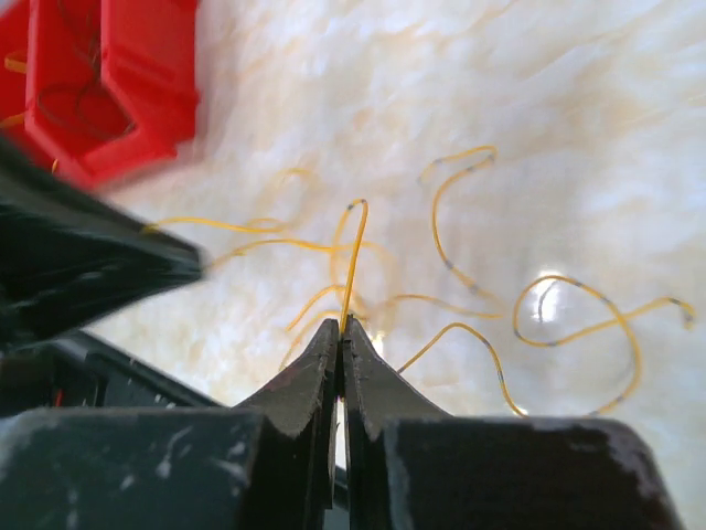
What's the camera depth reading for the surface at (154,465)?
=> I'd estimate 3.1 cm.
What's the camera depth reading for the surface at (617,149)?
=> I'd estimate 18.8 cm.
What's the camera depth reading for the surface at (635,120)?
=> I'd estimate 18.5 cm.
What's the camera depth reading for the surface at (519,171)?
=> I'd estimate 21.1 cm.
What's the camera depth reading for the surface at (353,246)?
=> I'd estimate 26.1 cm.
